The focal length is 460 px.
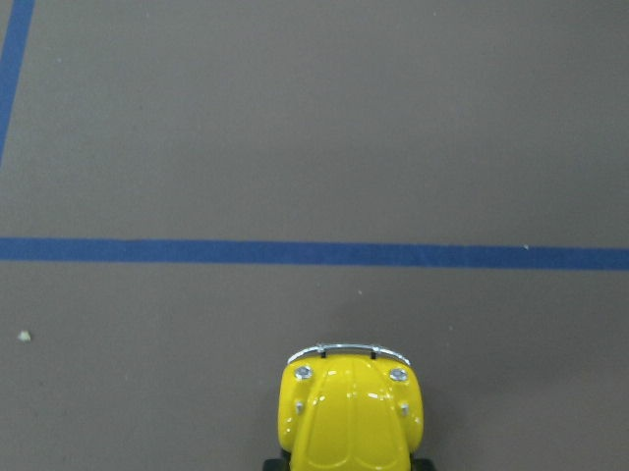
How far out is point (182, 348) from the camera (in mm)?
187

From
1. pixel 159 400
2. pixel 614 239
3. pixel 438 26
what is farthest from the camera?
pixel 438 26

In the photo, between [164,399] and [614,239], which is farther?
[614,239]

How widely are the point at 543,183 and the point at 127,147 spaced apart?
194 mm

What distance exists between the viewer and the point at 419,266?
0.657ft

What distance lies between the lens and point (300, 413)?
143 mm

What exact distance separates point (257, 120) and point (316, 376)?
0.410 ft

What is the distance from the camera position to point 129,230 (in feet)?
0.652

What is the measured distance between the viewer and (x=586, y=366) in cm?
19.3

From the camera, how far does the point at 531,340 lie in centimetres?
19.5

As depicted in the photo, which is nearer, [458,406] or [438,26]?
[458,406]

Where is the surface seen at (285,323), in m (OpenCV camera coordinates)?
(-0.012, 0.036, 0.191)

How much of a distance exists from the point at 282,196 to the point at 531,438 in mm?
145

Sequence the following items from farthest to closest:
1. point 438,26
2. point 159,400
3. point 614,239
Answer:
1. point 438,26
2. point 614,239
3. point 159,400

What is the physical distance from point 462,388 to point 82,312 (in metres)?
0.161

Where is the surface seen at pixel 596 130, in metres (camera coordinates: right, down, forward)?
(0.138, -0.052, 0.223)

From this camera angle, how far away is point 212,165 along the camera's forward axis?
20.8cm

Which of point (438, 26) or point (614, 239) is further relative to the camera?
point (438, 26)

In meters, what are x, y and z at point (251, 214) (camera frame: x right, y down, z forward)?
(-0.028, -0.010, 0.203)

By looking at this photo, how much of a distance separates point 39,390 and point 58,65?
14.9cm

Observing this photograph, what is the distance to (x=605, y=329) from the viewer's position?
19.8 centimetres

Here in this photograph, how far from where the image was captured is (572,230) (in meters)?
0.208

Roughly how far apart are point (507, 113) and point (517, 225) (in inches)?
2.26
